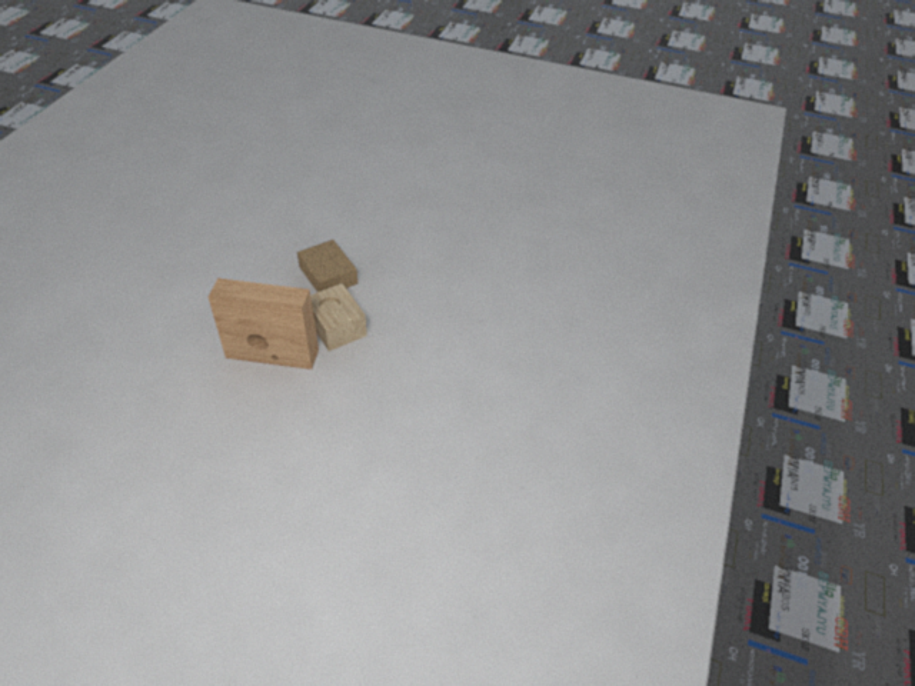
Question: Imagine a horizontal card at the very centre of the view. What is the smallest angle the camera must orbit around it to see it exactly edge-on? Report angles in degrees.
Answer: about 47 deg

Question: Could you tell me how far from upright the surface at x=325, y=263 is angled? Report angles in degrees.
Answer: about 90 deg

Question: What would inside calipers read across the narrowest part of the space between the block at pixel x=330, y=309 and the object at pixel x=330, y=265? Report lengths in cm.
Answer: about 3 centimetres

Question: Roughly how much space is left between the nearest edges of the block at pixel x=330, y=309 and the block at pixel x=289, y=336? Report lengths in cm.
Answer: about 1 centimetre

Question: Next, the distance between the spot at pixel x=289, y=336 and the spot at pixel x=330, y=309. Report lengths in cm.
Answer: about 8 centimetres

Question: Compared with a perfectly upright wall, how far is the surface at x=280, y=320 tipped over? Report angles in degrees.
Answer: about 0 deg

